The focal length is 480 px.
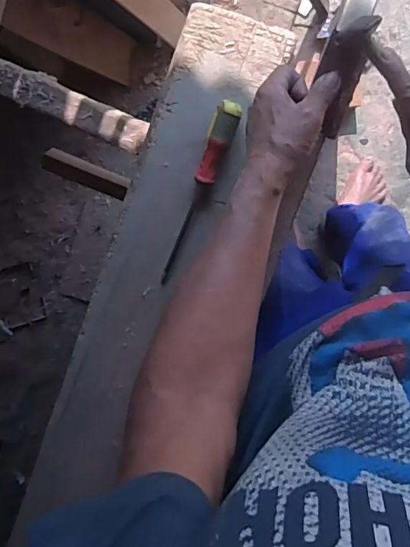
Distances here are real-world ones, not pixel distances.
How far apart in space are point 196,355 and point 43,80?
52.7 centimetres

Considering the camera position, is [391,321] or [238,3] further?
[238,3]

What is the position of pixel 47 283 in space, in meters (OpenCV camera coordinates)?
(-0.420, 0.006, 1.329)

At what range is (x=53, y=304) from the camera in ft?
4.43

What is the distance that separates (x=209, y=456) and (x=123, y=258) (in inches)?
13.28

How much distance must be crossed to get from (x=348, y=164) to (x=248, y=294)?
921 mm

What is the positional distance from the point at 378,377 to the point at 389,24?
1.11m

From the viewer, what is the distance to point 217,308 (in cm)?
39.1

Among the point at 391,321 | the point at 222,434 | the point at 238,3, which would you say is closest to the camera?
the point at 222,434

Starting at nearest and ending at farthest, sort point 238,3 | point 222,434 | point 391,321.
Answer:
point 222,434, point 391,321, point 238,3

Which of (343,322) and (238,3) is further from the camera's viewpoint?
(238,3)

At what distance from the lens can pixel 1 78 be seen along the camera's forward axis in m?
0.68

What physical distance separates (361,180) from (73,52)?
0.77 metres

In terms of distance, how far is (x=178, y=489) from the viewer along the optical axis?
29.7 cm

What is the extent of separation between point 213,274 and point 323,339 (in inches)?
4.19

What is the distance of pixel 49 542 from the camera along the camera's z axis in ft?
0.96

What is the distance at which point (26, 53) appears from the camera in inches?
44.00

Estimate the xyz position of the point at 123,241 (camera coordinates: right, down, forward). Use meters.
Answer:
(-0.103, -0.049, 0.616)

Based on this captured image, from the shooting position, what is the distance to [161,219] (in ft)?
1.97

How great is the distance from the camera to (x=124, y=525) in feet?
0.91

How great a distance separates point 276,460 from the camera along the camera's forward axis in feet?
1.01

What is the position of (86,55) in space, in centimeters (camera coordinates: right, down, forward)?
(-27.6, -51.4, 104.4)
